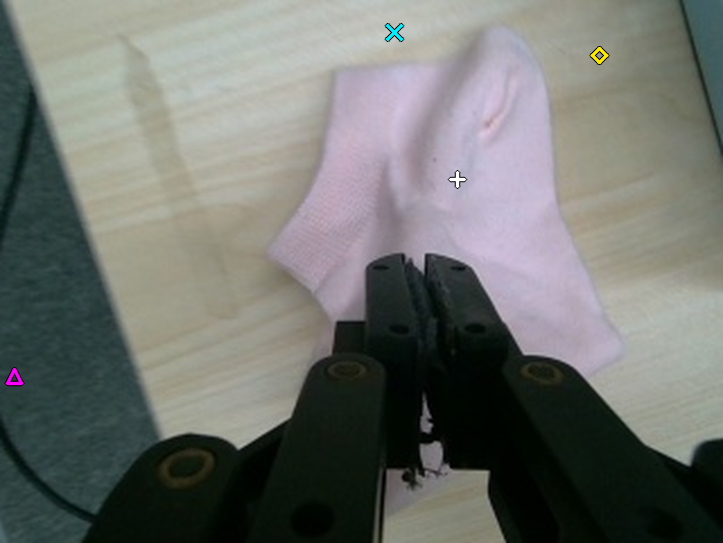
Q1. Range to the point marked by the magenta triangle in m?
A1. Around 0.805m

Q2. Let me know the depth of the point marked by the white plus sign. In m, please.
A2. Around 0.143m

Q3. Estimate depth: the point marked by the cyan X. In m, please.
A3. Around 0.148m

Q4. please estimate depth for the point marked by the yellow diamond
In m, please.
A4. Around 0.148m

